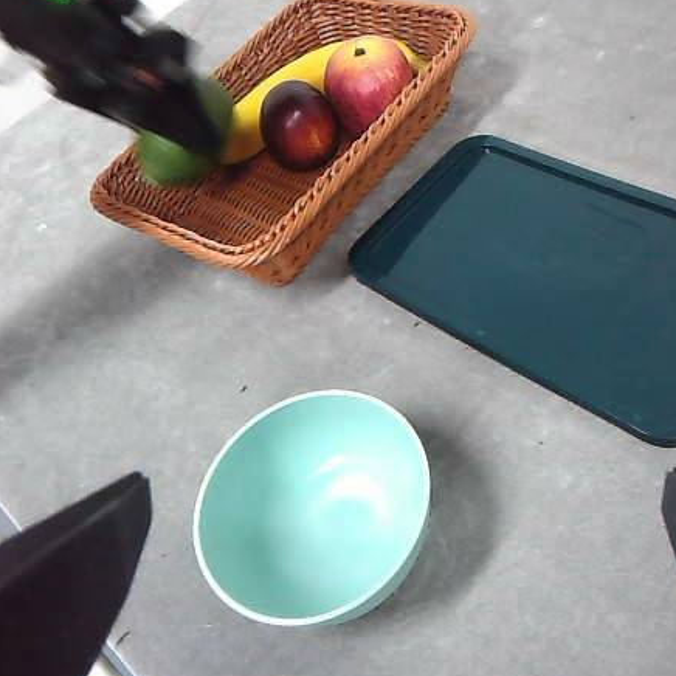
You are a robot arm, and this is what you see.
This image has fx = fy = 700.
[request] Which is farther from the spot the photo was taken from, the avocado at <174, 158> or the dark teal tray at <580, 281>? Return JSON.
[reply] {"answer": "avocado"}
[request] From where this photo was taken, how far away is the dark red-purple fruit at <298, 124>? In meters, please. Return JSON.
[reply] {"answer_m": 0.524}
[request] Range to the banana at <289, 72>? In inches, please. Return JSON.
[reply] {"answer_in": 22.9}
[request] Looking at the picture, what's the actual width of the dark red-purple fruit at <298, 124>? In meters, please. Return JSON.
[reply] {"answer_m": 0.056}
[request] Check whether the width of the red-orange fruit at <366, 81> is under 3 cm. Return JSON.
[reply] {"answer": false}
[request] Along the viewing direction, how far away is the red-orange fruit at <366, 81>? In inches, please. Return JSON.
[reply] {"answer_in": 20.4}
